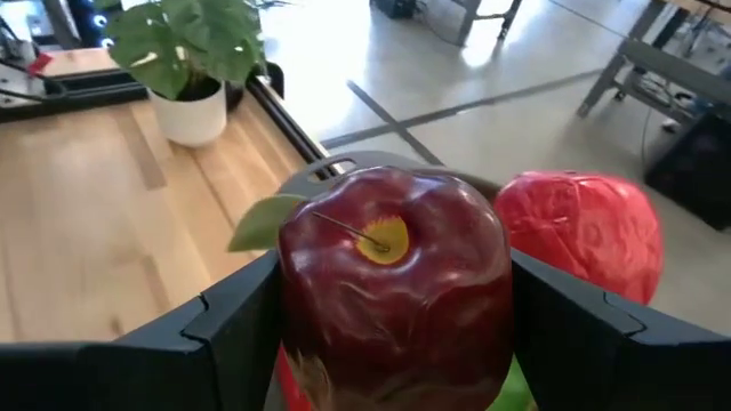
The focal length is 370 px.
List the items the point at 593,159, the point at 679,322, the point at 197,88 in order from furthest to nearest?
the point at 593,159 > the point at 197,88 > the point at 679,322

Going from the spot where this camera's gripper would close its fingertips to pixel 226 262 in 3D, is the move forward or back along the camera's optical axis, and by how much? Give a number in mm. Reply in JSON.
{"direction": "forward", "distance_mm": 301}

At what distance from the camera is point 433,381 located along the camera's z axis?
79 millimetres

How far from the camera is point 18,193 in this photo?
16.66 inches

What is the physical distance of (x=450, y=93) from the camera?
8.125 ft

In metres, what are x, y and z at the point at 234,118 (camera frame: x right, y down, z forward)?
(-0.202, -0.136, 0.588)

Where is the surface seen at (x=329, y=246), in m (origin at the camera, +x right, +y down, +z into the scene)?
(-0.008, 0.010, 0.086)

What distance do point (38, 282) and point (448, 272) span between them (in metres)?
0.439

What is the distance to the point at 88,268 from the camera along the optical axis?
37.7 centimetres

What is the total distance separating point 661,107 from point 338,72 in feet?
6.480

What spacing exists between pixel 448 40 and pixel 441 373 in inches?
134.78

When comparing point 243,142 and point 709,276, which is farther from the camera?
point 709,276

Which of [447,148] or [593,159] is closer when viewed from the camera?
[447,148]

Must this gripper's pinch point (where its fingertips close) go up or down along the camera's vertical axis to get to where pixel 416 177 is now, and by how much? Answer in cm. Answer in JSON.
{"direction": "up", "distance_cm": 2.5}

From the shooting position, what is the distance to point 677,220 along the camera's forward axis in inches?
75.33

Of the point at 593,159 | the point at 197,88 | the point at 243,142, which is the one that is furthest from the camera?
the point at 593,159

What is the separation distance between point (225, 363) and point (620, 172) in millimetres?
2573

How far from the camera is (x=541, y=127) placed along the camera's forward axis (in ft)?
7.711

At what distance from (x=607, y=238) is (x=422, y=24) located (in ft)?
11.610

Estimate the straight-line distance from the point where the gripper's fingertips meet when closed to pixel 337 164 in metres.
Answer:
0.133

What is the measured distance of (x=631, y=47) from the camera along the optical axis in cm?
214.1

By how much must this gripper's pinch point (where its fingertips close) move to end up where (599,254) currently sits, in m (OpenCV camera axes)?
(0.084, 0.002, 0.039)

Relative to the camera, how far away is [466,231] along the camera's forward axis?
84 millimetres

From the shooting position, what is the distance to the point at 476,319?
8.0 centimetres

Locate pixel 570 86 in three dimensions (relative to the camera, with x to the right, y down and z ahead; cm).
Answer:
(159.6, -90.5, 283.4)

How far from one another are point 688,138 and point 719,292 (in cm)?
76.0

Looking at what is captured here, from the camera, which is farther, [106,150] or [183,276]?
[106,150]
